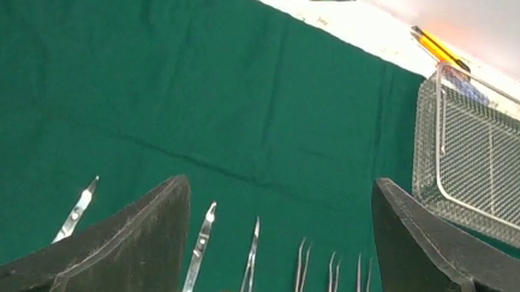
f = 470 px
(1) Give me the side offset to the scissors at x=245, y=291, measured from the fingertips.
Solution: Left: 57mm.
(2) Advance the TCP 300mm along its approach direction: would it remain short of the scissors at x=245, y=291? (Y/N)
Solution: N.
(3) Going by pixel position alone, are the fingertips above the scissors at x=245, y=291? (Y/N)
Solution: Y.
